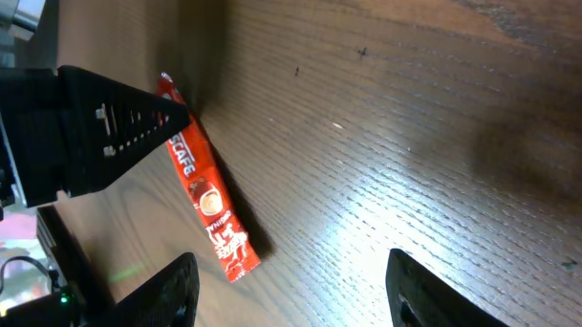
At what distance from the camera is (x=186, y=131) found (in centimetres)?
22.0

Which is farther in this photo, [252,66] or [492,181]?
[252,66]

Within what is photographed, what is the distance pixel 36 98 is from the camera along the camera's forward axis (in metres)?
0.146

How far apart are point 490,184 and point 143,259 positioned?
306 mm

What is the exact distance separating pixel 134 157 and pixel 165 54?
9.8 cm

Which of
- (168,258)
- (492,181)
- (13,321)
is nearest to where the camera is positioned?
(492,181)

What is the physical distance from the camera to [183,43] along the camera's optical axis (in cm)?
22.5

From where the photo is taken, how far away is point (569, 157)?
0.100 meters

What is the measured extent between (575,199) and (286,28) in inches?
5.60

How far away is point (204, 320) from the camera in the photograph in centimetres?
24.7

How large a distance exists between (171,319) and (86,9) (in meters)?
0.378

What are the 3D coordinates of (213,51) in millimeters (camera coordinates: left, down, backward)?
(51, -75, -205)

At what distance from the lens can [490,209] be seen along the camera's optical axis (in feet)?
0.379

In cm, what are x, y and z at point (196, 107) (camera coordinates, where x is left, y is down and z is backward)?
(6.8, -4.0, -22.3)

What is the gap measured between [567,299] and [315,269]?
0.339 feet

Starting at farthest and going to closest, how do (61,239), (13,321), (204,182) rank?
1. (61,239)
2. (13,321)
3. (204,182)

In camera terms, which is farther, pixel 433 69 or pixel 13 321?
pixel 13 321

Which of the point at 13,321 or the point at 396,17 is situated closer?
the point at 396,17

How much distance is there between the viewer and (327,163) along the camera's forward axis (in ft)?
0.519

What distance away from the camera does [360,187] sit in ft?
0.485

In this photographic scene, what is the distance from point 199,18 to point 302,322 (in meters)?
0.207

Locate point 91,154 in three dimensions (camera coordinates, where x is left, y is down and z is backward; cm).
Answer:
(10.6, -0.5, -16.2)

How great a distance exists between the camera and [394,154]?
0.136 m
